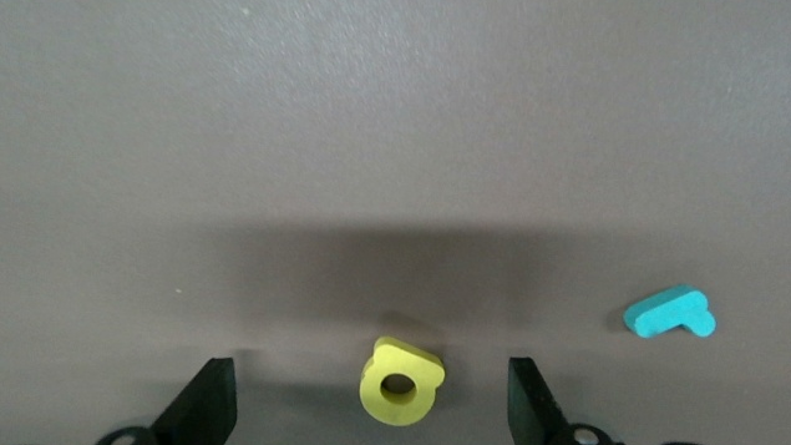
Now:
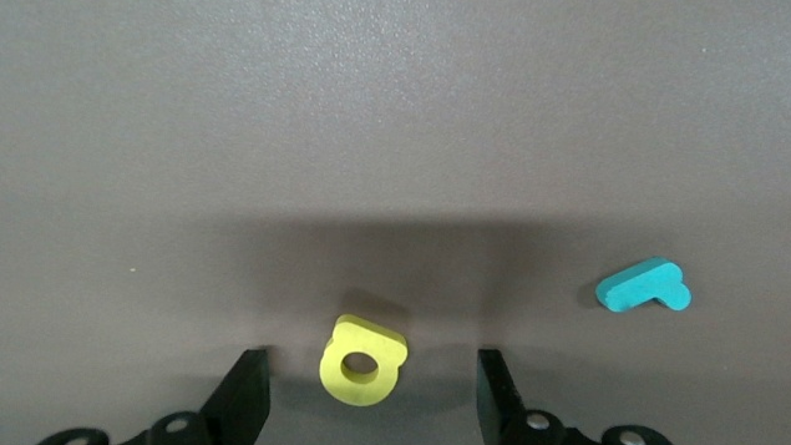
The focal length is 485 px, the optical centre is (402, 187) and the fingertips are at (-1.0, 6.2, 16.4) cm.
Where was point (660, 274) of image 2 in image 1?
[687, 302]
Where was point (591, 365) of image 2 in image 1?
[619, 386]
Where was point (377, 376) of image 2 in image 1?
[415, 397]
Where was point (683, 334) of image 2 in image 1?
[709, 358]
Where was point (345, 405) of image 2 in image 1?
[384, 425]
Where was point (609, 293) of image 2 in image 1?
[638, 319]
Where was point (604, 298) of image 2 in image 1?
[633, 324]
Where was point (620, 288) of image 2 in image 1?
[648, 315]
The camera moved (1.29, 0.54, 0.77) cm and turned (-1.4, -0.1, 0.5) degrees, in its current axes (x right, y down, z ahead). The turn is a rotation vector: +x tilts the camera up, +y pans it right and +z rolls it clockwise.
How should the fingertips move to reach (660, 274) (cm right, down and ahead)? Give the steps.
Same point in image 1: (687, 302)
Lens distortion: small
Corrected for the turn = (687, 302) rotated by (1.4, 0.1, -0.5) degrees = (688, 287)
Disparity in x = 688 - 660 = 28 px
Pixels from centre = 688 - 402 = 286 px
Depth = (focal length * move right - pixels from centre * move ahead) / disparity = (485 * 1.29 - 286 * 0.77) / 28 = (625.65 - 220.22) / 28 = 405.43 / 28 = 14.5 cm
Right of the camera = (x - centre x) * depth / focal length = (660 - 402) * 14.5 / 485 = 7.7 cm
Down from the camera = (y - centre y) * depth / focal length = (274 - 187) * 14.5 / 485 = 2.6 cm
Offset = (right, down, depth) - fingertips = (7.7, 2.6, 14.5) - (-1.0, 6.2, 16.4) = (8.7, -3.6, -1.9) cm
If I closed now, would that point be between the fingertips? no
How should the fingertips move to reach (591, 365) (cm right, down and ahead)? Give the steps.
Same point in image 1: (619, 386)
Lens distortion: small
Corrected for the turn = (619, 386) rotated by (1.4, 0.1, -0.5) degrees = (620, 371)
Disparity in x = 620 - 591 = 29 px
Pixels from centre = 620 - 402 = 218 px
Depth = (focal length * move right - pixels from centre * move ahead) / disparity = (485 * 1.29 - 218 * 0.77) / 29 = (625.65 - 167.86) / 29 = 457.79 / 29 = 15.8 cm
Right of the camera = (x - centre x) * depth / focal length = (591 - 402) * 15.8 / 485 = 6.2 cm
Down from the camera = (y - centre y) * depth / focal length = (365 - 187) * 15.8 / 485 = 5.8 cm
Offset = (right, down, depth) - fingertips = (6.2, 5.8, 15.8) - (-1.0, 6.2, 16.4) = (7.2, -0.4, -0.6) cm
If I closed now, would that point be between the fingertips? no
